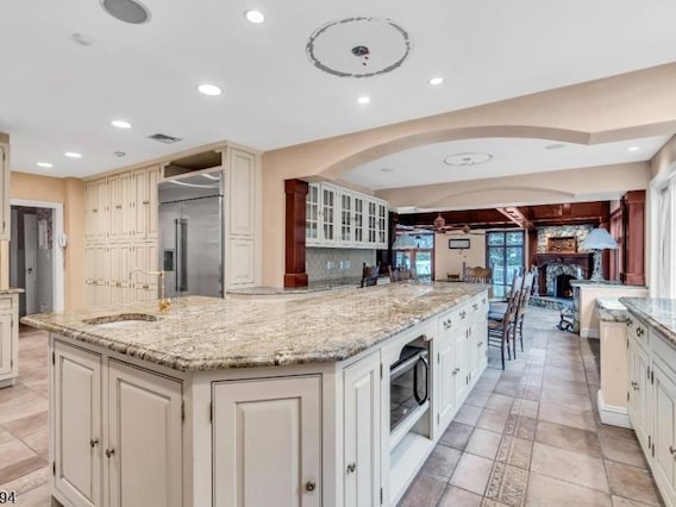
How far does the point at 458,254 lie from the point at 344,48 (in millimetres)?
12449

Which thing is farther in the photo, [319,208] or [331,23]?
[319,208]

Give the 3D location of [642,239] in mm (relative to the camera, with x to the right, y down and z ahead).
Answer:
(4080, -184, 5034)

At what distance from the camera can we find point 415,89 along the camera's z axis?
2.81 meters

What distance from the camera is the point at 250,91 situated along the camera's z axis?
285 centimetres

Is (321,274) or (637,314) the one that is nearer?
(637,314)

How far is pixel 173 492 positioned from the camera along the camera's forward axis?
49.9 inches

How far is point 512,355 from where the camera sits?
184 inches

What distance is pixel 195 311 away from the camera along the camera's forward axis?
2.18m

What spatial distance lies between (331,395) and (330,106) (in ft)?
8.25

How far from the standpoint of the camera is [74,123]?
3.48 meters

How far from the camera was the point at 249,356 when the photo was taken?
1208 mm

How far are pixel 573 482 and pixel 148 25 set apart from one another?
11.3 feet

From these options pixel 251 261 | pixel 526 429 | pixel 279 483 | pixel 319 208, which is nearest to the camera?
pixel 279 483

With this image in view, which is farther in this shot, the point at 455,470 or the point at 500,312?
the point at 500,312

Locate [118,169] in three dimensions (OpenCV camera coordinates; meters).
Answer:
(-3.15, -1.20, 5.29)

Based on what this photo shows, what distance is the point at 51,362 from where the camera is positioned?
1.79 meters

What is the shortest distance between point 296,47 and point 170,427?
2.12 metres

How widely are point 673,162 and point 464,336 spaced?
295 cm

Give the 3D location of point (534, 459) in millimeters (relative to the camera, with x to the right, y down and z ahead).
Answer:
(1217, 1276, 2309)

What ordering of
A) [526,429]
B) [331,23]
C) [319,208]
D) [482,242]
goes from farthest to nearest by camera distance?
[482,242], [319,208], [526,429], [331,23]

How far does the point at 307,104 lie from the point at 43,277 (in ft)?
20.7

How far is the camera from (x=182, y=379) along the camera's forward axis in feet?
4.05
